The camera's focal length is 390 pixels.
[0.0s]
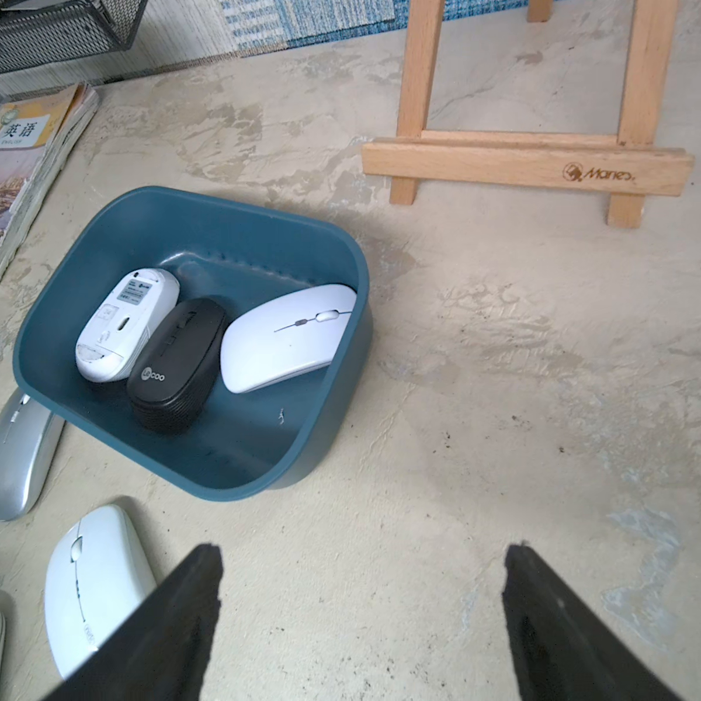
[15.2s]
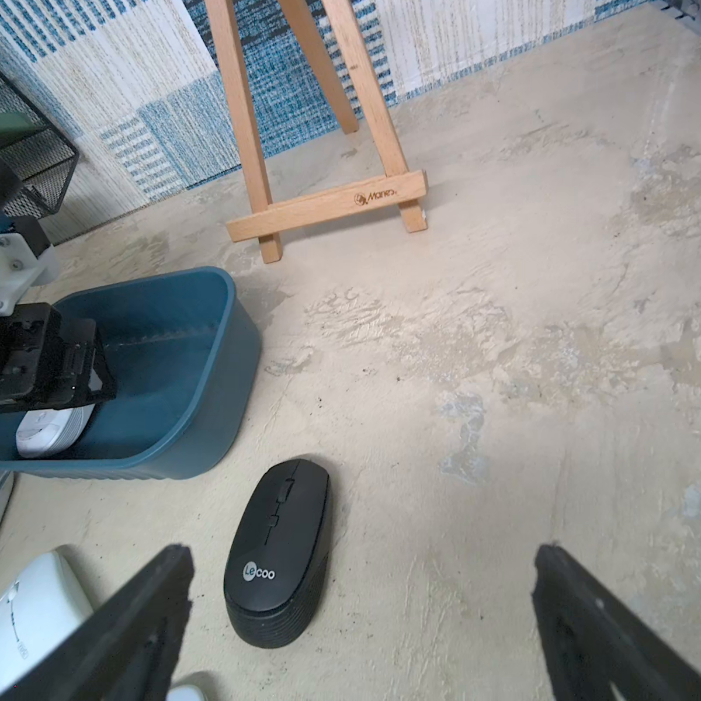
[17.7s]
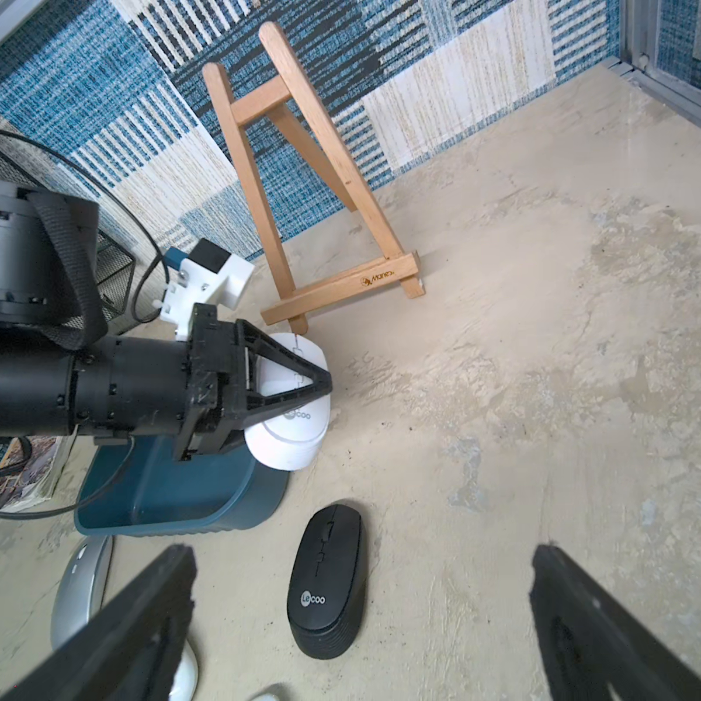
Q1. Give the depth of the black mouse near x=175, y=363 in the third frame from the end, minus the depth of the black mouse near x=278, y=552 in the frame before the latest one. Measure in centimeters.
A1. 5.4 centimeters

